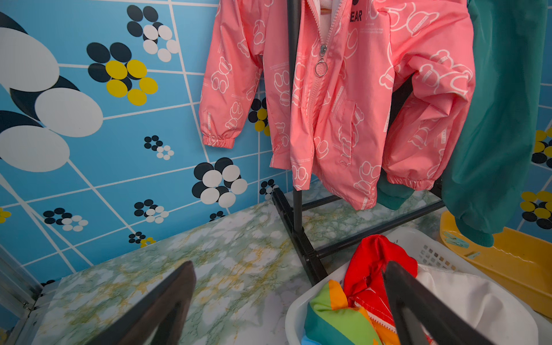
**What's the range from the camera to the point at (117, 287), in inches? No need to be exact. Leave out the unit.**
17

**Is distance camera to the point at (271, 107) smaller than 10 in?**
no

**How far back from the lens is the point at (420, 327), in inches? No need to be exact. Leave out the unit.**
3

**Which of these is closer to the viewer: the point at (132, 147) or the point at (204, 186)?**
point at (132, 147)

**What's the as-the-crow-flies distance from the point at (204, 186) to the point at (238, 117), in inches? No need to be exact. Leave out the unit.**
10

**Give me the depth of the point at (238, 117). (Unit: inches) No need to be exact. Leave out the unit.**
18

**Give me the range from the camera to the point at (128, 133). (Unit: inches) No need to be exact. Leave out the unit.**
17

